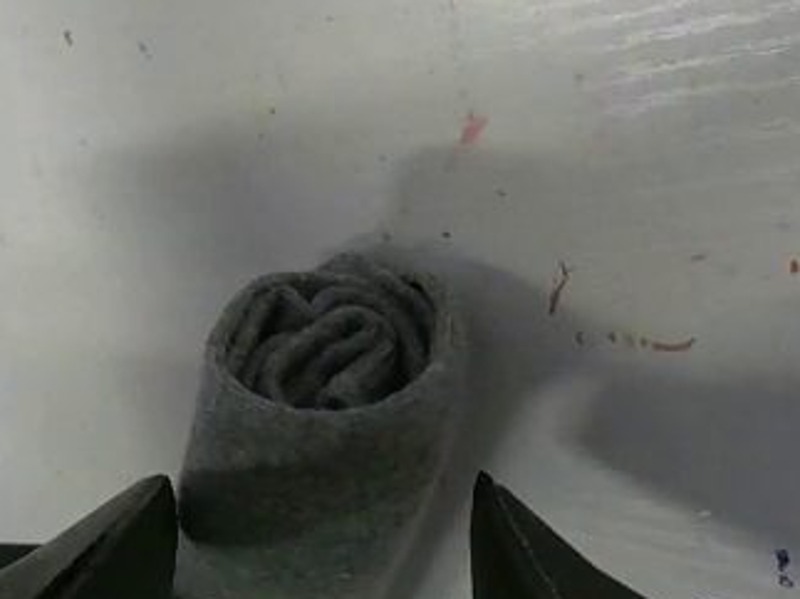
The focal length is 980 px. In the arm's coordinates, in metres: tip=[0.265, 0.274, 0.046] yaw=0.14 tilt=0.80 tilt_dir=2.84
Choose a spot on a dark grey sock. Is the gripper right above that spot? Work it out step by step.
Dark grey sock: at (338, 365)
Going straight down, the gripper lands at: (319, 506)
Offset right in the image ~ -0.006 m
Offset up in the image ~ 0.018 m
Image right, in the arm's axes = (cos(yaw), sin(yaw)) = (cos(0.14), sin(0.14)) = (0.990, 0.140)
Image up, in the arm's axes = (-sin(yaw), cos(yaw)) = (-0.140, 0.990)
Move = offset right * image right + offset up * image up = -0.006 * (0.990, 0.140) + 0.018 * (-0.140, 0.990) = (-0.008, 0.017) m
Goal = tip + move = (0.265, 0.274) + (-0.008, 0.017) = (0.257, 0.291) m
Length of the move = sqrt((-0.008)**2 + 0.017**2) = 0.019 m
Lined up (within 0.02 m)? 0.019 < 0.02, so yes
